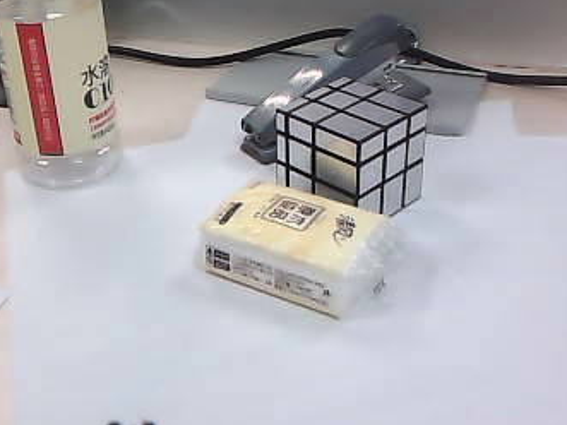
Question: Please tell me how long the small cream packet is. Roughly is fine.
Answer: Roughly 0.09 m.

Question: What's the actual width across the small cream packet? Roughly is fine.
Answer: Somewhere near 0.05 m.

